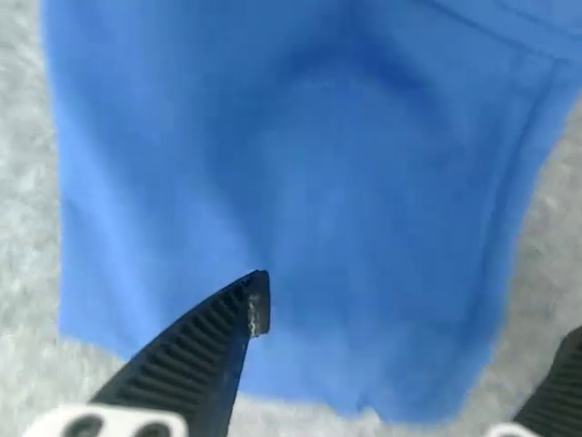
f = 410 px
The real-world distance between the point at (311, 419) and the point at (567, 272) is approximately 11.9 centimeters.
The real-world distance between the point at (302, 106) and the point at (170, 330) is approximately 8.0 centimeters.
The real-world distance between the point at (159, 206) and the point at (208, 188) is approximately 2.1 centimeters.
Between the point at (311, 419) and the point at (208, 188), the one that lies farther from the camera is the point at (311, 419).
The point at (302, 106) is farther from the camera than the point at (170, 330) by 3.7 centimeters.
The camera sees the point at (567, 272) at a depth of 14.7 centimeters.
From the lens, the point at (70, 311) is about 17.4 centimeters away.
